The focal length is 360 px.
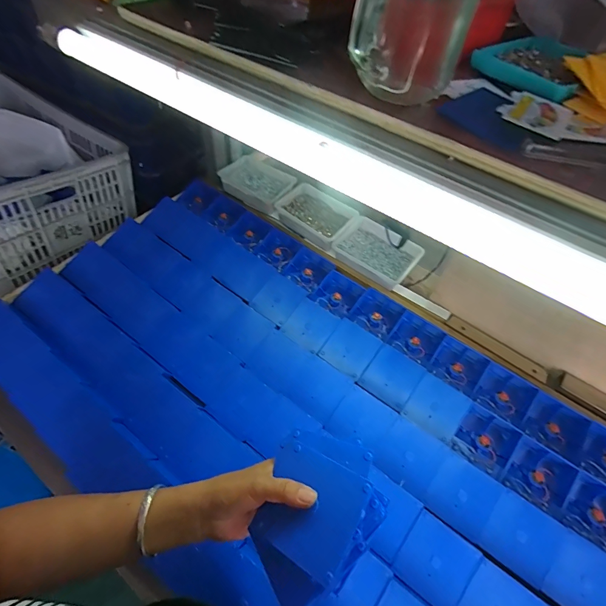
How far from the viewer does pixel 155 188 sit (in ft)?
3.291

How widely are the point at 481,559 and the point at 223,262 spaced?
676mm

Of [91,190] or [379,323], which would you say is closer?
[379,323]

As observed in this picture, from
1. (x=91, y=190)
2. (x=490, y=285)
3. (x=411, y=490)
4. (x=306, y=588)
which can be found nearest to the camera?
(x=306, y=588)

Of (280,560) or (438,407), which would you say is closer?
(280,560)

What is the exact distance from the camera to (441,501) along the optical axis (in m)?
0.553

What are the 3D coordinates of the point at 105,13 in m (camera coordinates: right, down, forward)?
(-0.250, -0.366, 0.461)

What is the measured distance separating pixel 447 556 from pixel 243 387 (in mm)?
387

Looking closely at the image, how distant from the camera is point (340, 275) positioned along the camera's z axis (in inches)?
31.60

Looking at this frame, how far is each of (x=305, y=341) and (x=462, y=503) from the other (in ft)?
1.192

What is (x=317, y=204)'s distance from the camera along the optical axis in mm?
878

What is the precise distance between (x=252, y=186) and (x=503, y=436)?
0.760 metres

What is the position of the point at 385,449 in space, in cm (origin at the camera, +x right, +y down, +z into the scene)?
(13.4, 23.8, 59.5)

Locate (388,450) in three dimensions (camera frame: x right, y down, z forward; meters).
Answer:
(0.139, 0.240, 0.593)

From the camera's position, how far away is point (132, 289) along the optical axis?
2.499 ft

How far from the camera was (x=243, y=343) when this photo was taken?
672 mm

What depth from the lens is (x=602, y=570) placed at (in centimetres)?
50.2

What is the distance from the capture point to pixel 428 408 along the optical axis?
63.6cm

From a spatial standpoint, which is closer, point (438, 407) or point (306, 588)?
point (306, 588)

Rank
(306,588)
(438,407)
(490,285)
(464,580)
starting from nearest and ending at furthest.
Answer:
(306,588) → (464,580) → (438,407) → (490,285)

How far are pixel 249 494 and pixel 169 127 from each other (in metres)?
0.884

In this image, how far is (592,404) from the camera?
651 mm

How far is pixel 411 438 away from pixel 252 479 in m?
0.341
